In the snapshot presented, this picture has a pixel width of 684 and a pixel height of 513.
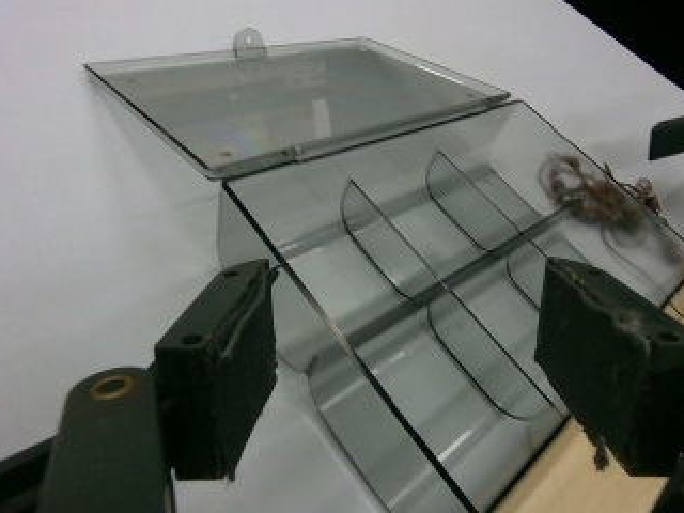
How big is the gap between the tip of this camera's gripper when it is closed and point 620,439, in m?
0.055

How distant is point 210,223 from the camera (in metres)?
0.199

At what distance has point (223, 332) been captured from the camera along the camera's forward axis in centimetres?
7.3

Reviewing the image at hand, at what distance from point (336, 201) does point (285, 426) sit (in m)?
0.098

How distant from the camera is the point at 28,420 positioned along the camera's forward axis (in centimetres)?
13.7

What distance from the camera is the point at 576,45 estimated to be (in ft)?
1.611

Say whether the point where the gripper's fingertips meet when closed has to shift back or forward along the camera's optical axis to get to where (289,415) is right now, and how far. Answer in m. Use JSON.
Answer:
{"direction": "forward", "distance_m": 0.046}

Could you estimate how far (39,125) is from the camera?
0.672 ft

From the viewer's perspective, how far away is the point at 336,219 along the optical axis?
215 mm

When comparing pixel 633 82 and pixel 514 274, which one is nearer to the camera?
pixel 514 274

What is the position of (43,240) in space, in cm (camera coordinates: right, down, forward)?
(-10.7, -0.6, 17.3)

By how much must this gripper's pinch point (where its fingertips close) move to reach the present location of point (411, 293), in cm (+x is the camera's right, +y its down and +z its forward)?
(1.3, 0.9, 8.6)

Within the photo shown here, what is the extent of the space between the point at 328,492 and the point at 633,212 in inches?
7.70

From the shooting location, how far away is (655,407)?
0.214ft

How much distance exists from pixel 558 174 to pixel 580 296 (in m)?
0.188

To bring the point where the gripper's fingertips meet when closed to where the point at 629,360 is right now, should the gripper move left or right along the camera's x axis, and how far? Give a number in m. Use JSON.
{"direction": "right", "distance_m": 0.027}

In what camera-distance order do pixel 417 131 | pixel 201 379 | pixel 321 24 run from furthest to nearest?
pixel 321 24 > pixel 417 131 > pixel 201 379

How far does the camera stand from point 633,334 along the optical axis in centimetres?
6.7

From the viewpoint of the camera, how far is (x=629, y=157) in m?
0.360

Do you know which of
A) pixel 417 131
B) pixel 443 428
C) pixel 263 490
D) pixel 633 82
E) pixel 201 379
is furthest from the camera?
pixel 633 82

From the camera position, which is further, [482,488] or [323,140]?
[323,140]

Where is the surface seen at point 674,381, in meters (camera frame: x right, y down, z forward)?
(0.048, 0.018, 0.064)

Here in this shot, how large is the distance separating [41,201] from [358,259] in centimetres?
12.5

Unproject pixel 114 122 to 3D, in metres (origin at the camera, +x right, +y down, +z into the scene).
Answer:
(-0.104, -0.061, 0.219)

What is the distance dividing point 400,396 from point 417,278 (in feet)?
0.156

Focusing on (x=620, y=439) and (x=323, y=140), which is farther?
(x=323, y=140)
